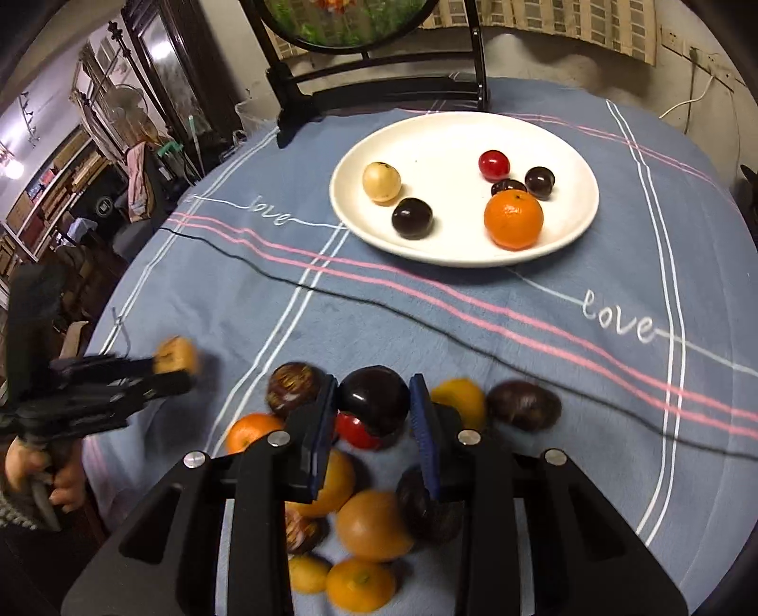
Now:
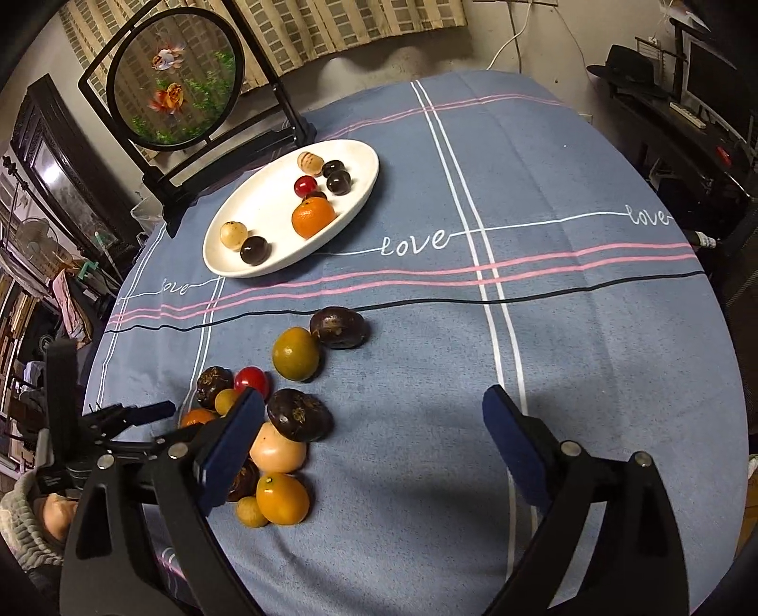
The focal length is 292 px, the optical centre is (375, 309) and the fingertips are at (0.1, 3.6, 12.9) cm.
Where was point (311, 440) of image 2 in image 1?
[427, 542]
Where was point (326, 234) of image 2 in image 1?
[531, 252]
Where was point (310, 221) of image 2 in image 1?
[517, 225]
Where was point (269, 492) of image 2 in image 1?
[356, 588]
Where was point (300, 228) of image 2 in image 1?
[499, 227]
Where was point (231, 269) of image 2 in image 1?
[367, 228]
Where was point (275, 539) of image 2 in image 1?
[322, 608]
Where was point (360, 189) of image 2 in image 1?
[569, 209]
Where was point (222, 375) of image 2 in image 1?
[318, 385]
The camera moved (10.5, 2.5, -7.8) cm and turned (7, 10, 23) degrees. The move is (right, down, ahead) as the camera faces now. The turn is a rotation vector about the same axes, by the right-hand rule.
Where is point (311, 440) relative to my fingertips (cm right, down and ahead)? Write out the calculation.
In image 1: (427, 542)
Lens distortion: too large to triangulate
Depth: about 18.3 cm
Right of the camera: about -4.5 cm
Down from the camera: about 9.0 cm
Offset = (right, down, depth) - fingertips = (-4.5, 9.0, 18.3) - (0.1, 3.6, 12.9) = (-4.6, 5.4, 5.4) cm
Between the fingers? no
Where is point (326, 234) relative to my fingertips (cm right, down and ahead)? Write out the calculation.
In image 1: (531, 252)
Lens distortion: too large to triangulate
Depth: about 26.9 cm
Right of the camera: about -4.7 cm
Down from the camera: about -7.2 cm
Offset = (right, down, depth) - fingertips = (-4.7, -7.2, 26.9) - (0.1, 3.6, 12.9) = (-4.8, -10.8, 14.0) cm
Between the fingers? no
